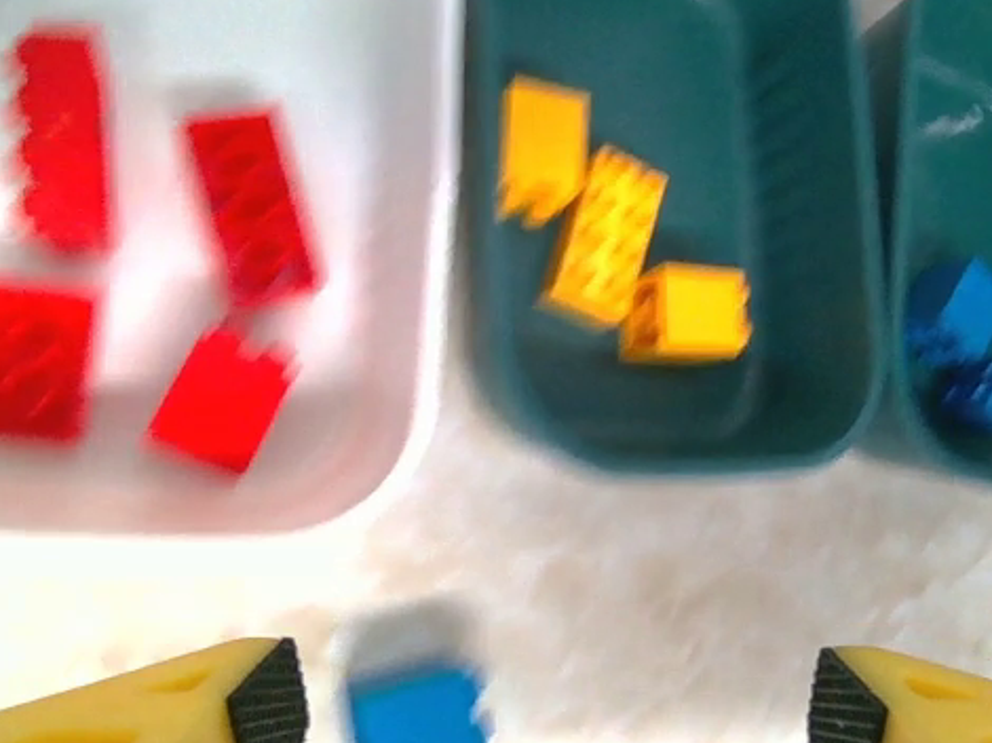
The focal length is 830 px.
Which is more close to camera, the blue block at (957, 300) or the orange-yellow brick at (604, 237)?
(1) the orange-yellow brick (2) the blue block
1
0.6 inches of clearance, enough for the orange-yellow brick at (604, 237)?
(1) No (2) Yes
1
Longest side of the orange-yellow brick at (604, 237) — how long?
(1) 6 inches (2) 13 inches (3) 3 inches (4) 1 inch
3
